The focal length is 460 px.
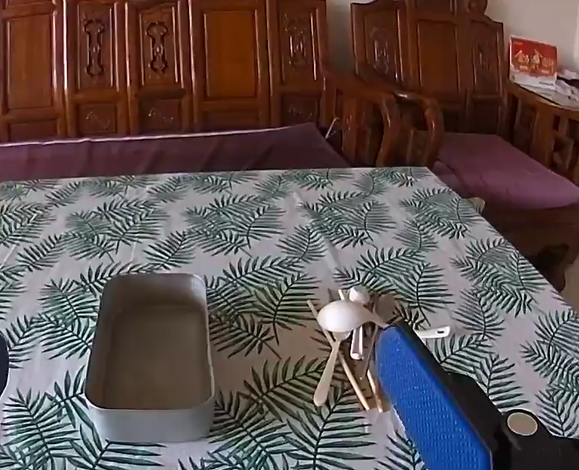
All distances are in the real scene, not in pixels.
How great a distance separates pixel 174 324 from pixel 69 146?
40.67 inches

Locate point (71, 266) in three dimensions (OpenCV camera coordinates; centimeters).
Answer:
(-31.8, 5.1, 61.8)

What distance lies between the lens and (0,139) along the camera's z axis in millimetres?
1355

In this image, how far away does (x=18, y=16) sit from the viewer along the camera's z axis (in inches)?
48.87

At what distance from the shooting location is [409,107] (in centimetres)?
119.6

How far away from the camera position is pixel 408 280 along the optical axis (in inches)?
26.13

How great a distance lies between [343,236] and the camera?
758mm

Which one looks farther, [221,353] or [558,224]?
[558,224]

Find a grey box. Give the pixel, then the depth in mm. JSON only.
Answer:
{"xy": [153, 356], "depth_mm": 489}

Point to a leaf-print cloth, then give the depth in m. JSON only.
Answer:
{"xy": [268, 229], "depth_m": 0.762}

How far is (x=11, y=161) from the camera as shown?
1193 millimetres

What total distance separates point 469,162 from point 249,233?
91.6 centimetres

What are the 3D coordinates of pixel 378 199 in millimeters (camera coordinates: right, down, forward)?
(176, -67, 889)

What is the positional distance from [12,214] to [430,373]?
0.823m

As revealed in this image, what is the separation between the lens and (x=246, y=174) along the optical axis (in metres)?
0.940

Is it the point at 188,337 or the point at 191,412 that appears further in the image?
the point at 188,337

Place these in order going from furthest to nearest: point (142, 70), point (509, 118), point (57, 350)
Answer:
point (509, 118)
point (142, 70)
point (57, 350)

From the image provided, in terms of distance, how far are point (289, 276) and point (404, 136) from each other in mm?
722

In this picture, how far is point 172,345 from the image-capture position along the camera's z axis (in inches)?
19.95
